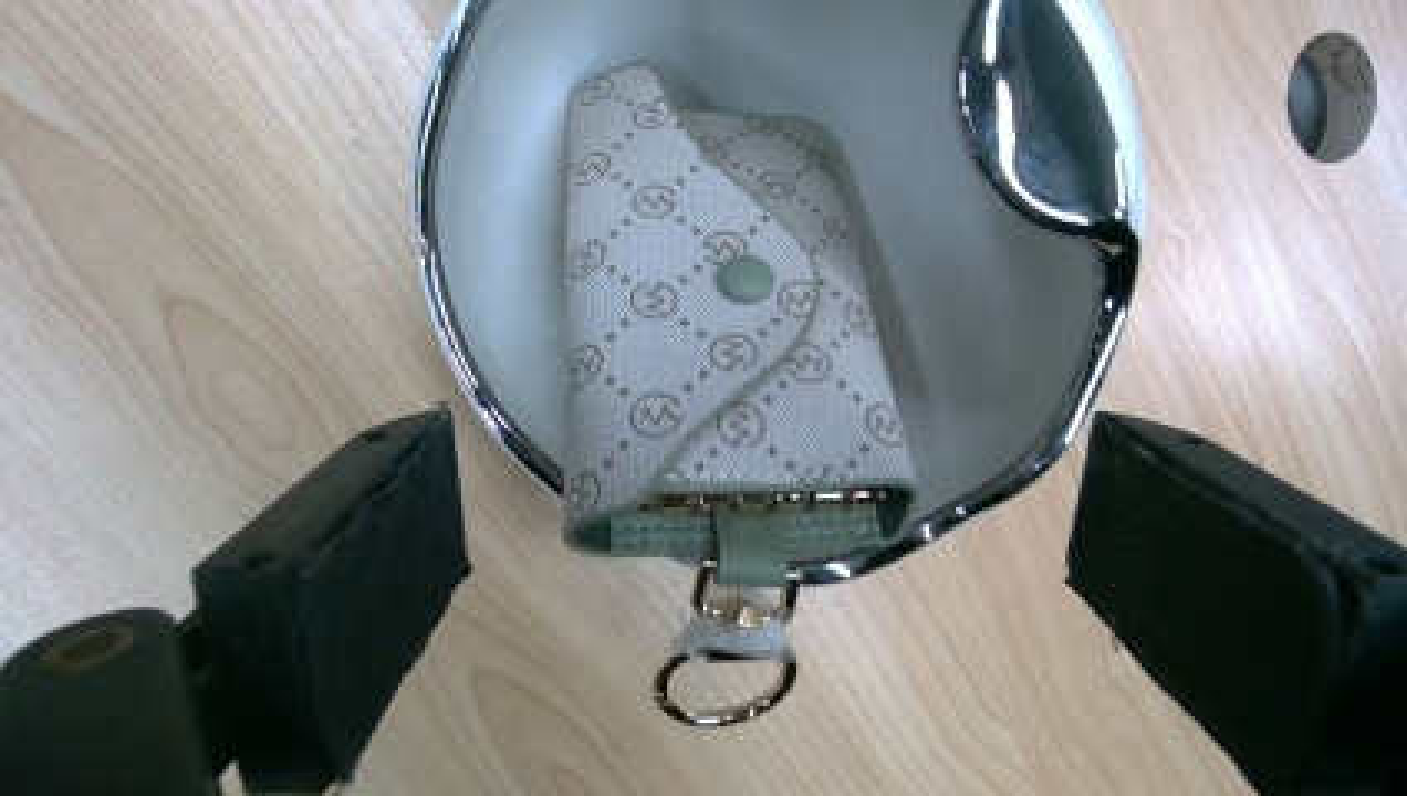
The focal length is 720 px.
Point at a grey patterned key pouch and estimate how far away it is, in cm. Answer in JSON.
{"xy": [741, 472], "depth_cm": 12.2}
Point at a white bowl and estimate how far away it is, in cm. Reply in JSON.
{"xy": [970, 94], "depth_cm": 10.4}
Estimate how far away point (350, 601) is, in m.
0.067
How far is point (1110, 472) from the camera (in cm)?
8.6
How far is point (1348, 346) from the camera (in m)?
0.300
